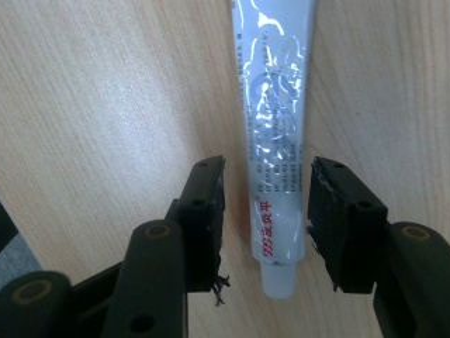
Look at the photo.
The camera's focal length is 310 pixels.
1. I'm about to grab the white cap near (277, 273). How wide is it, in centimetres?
1.3
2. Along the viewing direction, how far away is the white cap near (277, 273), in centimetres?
12.1
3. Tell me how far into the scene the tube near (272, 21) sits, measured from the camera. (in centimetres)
10.3
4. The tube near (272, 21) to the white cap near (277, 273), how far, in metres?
0.093
